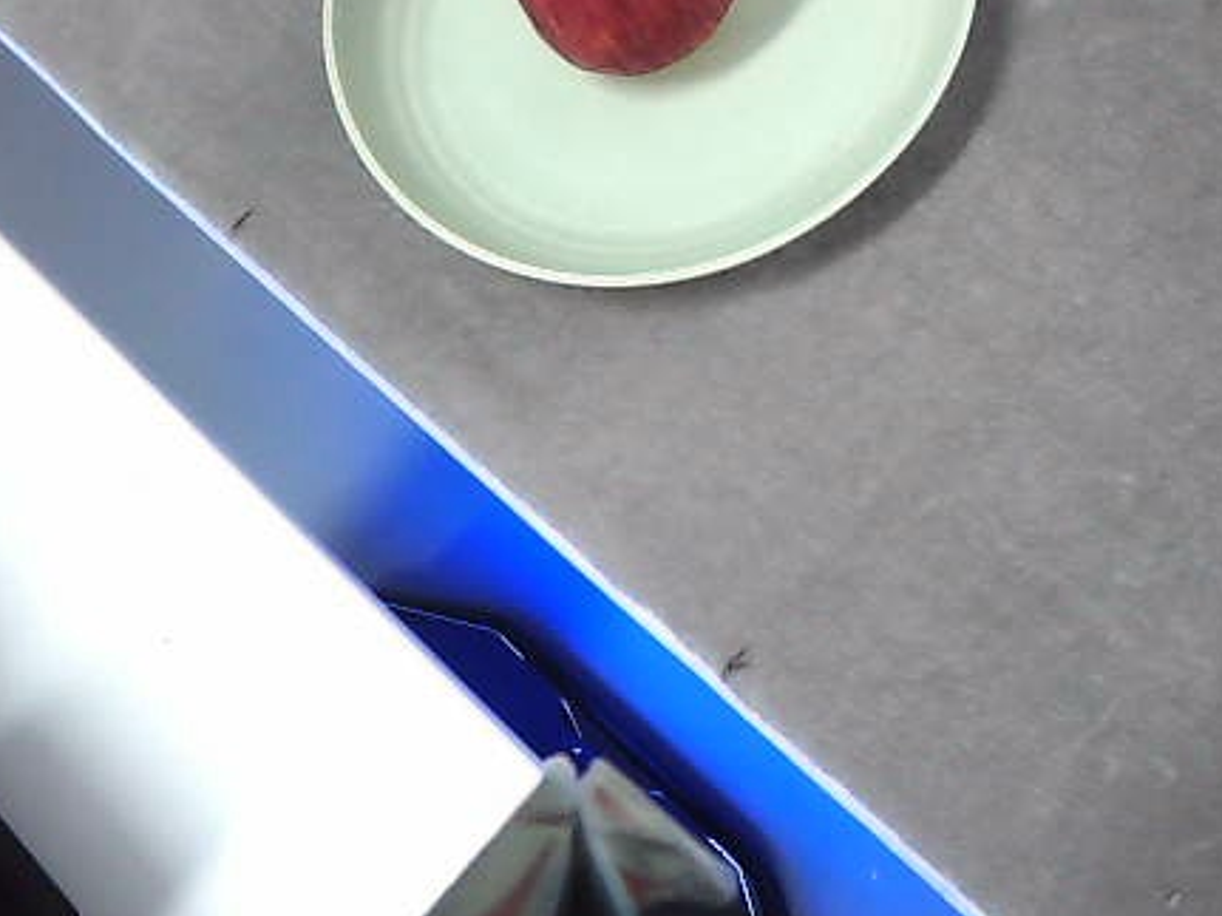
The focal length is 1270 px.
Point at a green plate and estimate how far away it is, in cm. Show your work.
Pixel: (568, 177)
Edges: (333, 83), (945, 83)
Apparent size = 945 - 333 = 612 px
Actual size ≈ 18.9 cm
Depth = focal length × actual size / apparent size = 1270 × 18.9 / 612 = 39.2 cm
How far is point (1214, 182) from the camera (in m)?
0.370
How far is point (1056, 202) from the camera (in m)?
0.378
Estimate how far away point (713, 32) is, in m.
0.391
